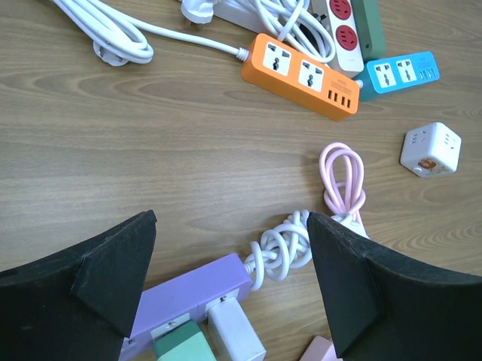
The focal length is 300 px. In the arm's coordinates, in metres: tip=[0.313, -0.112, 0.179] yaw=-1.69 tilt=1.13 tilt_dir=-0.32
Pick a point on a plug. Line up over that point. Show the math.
Plug: at (385, 75)
Spot straight below the gripper: (173, 231)
Error right in the picture: about 0.284 m
Error up in the picture: about 0.224 m
Picture right, in the arm's axes = (cos(yaw), sin(yaw)) = (cos(-1.69), sin(-1.69)) = (-0.119, -0.993)
Picture up, in the arm's axes = (-sin(yaw), cos(yaw)) = (0.993, -0.119)
Move = error right * picture right + error up * picture up = 0.284 * (-0.119, -0.993) + 0.224 * (0.993, -0.119) = (0.189, -0.309) m
New position = tip + move = (0.313, -0.112) + (0.189, -0.309) = (0.502, -0.421) m
Distance to move = sqrt(0.189^2 + (-0.309)^2) = 0.362 m
Lined up before moving (within 0.02 m)? 0.362 >= 0.02, so no
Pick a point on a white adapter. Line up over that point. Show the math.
White adapter: at (431, 152)
Spot straight below the gripper: (173, 231)
Error right in the picture: about 0.337 m
Error up in the picture: about 0.111 m
Picture right, in the arm's axes = (cos(yaw), sin(yaw)) = (cos(-1.69), sin(-1.69)) = (-0.119, -0.993)
Picture up, in the arm's axes = (-sin(yaw), cos(yaw)) = (0.993, -0.119)
Move = error right * picture right + error up * picture up = 0.337 * (-0.119, -0.993) + 0.111 * (0.993, -0.119) = (0.070, -0.348) m
New position = tip + move = (0.313, -0.112) + (0.070, -0.348) = (0.383, -0.460) m
Distance to move = sqrt(0.070^2 + (-0.348)^2) = 0.355 m
Lined up before moving (within 0.02 m)? 0.355 >= 0.02, so no
